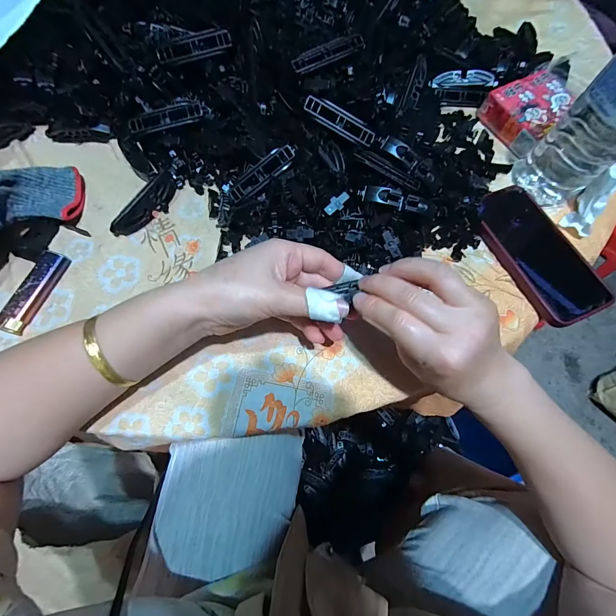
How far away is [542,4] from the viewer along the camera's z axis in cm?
53.9

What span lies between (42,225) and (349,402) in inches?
13.20

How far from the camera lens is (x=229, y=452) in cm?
28.5

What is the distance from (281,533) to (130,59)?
1.734 feet

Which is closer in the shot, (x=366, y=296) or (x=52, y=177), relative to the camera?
(x=366, y=296)

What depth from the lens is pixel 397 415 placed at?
916 millimetres

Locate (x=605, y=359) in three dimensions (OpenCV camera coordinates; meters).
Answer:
(1.086, 0.190, 1.151)

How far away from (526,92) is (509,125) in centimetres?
5.2

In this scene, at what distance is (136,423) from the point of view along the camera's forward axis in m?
0.260

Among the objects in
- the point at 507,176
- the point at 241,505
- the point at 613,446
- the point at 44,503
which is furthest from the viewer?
the point at 613,446

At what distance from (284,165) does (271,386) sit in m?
0.209

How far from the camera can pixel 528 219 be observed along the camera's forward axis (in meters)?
0.394

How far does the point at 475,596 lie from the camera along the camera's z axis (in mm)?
279

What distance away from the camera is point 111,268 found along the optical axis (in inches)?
12.26

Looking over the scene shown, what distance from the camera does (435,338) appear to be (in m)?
0.191

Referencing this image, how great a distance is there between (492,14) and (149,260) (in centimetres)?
66.7

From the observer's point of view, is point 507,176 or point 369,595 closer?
point 369,595

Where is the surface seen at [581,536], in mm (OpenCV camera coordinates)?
(195, 163, 223)

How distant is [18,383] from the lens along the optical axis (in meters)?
0.215

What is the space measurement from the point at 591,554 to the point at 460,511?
0.408 ft

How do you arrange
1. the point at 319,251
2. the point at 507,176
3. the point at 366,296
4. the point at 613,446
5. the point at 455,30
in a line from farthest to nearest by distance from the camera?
1. the point at 613,446
2. the point at 455,30
3. the point at 507,176
4. the point at 319,251
5. the point at 366,296

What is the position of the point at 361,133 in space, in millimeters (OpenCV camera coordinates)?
(53, -171, 317)

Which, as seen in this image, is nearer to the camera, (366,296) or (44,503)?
(366,296)
